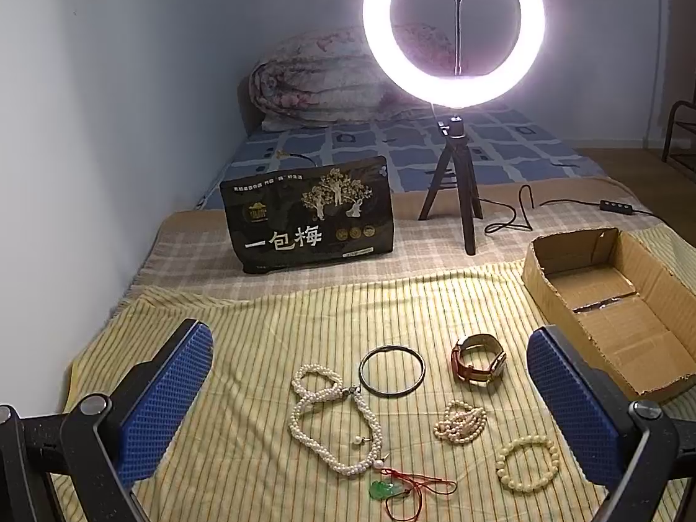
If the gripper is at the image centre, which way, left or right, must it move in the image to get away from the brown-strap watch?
Left
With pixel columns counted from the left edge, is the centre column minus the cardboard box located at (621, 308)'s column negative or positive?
Negative
